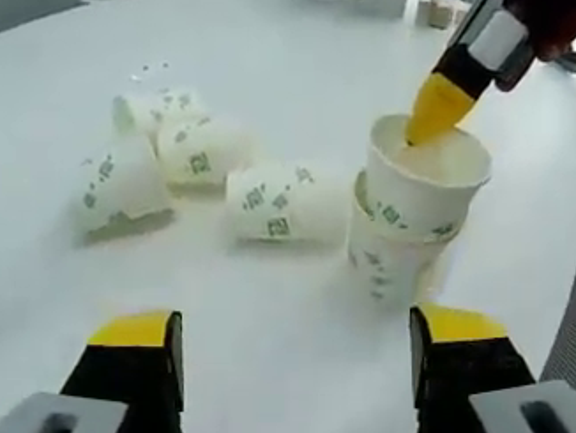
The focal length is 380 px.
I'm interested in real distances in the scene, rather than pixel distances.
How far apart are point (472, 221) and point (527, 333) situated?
123 millimetres

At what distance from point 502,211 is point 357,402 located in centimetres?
23.7

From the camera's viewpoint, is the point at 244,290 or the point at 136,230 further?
the point at 136,230

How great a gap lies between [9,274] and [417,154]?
32.8 centimetres

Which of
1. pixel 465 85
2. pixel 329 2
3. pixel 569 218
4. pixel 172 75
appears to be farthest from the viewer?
pixel 329 2

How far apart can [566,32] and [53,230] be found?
426 millimetres

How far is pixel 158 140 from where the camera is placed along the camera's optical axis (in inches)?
12.07

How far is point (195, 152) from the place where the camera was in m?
0.30

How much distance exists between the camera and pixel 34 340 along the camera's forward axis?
0.709ft

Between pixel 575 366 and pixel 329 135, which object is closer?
pixel 575 366

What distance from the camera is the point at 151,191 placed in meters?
0.27

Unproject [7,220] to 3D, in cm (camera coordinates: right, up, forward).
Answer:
(-26.9, -1.9, 28.8)

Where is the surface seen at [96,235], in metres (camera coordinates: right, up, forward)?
(-0.162, -0.023, 0.290)

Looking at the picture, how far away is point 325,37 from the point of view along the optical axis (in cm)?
64.0

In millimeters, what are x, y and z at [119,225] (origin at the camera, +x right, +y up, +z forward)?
(-145, -13, 301)

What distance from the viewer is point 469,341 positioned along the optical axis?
0.09 metres

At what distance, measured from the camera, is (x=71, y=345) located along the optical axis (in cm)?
22.0

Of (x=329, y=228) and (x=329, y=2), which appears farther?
(x=329, y=2)

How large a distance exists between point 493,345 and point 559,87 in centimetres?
73.0

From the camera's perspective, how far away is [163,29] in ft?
2.15

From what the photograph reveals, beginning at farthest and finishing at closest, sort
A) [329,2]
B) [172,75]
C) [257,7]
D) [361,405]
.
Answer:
[329,2], [257,7], [172,75], [361,405]

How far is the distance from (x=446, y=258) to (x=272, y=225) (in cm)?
14.6

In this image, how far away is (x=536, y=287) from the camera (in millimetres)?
265
